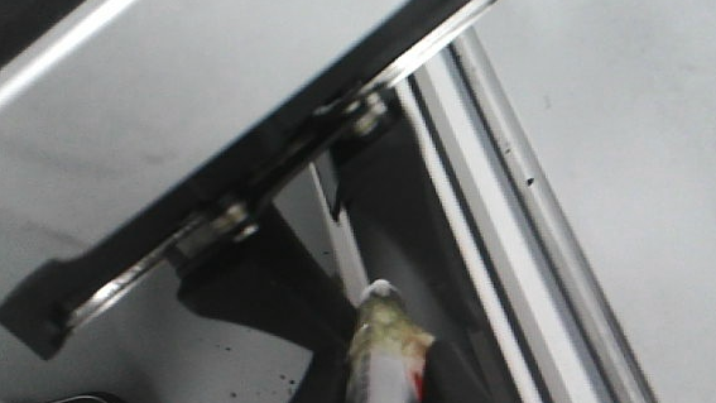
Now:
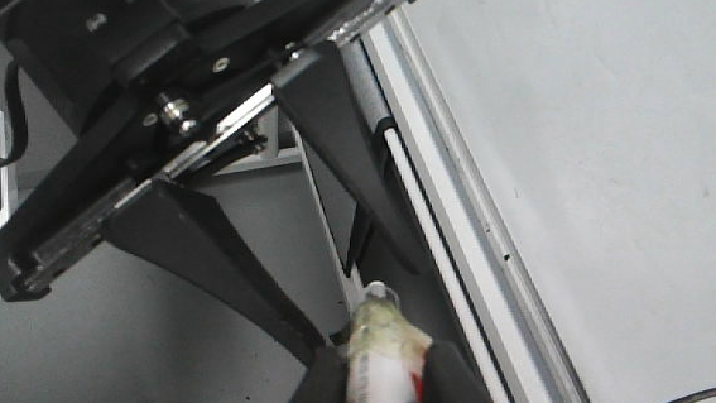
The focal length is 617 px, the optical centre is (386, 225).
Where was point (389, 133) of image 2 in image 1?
hidden
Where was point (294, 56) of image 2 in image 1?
moved
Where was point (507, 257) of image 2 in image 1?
[530, 181]
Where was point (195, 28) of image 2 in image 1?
out of view
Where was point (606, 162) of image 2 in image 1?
[682, 44]
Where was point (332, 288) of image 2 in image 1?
[317, 237]
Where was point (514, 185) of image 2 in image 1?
[545, 91]
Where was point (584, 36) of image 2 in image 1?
out of view
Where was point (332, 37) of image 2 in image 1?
moved
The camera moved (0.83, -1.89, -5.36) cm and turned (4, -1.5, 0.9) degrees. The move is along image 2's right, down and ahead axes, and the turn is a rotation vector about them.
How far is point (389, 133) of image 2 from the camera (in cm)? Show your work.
In image 1: hidden, so can't triangulate
Depth: about 51.0 cm
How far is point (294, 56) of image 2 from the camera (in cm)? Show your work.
In image 1: it moved, so can't triangulate
Depth: about 17.1 cm
